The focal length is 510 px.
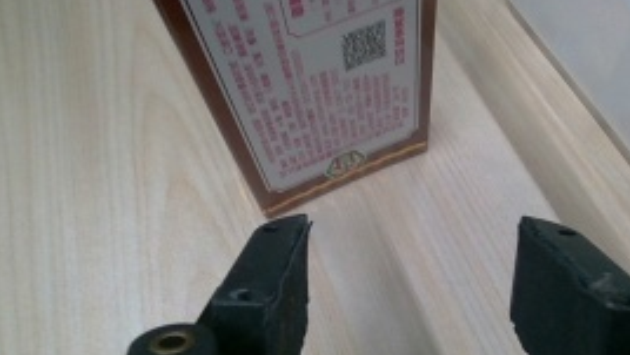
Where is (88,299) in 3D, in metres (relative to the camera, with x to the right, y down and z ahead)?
(-0.070, 0.038, 0.163)

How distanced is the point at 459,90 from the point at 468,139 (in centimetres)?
2.2

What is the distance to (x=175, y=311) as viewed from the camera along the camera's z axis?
15.5cm

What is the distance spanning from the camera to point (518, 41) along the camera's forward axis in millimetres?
192

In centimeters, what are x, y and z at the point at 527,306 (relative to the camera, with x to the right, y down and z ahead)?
(4.0, 2.4, 9.1)

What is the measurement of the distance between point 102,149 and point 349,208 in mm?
96

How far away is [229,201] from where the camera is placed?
174 mm

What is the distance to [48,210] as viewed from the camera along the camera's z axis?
0.18 metres

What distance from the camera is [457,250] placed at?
0.492 ft

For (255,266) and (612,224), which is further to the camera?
(612,224)

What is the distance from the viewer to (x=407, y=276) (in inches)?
5.83

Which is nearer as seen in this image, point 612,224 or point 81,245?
point 612,224

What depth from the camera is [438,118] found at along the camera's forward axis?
0.584 ft

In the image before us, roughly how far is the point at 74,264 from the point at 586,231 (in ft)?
0.53

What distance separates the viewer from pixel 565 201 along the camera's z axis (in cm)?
15.2

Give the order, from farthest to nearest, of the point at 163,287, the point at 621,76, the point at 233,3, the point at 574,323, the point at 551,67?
the point at 551,67 > the point at 163,287 > the point at 621,76 > the point at 233,3 > the point at 574,323

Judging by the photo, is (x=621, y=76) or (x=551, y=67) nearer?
(x=621, y=76)

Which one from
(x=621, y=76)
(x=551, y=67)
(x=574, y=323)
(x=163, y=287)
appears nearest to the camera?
(x=574, y=323)

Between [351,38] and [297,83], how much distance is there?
0.02 meters

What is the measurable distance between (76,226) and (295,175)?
0.267ft

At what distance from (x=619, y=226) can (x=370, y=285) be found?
0.253 feet

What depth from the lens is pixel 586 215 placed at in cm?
14.9

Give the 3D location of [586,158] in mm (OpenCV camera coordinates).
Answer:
(89, -6, 160)
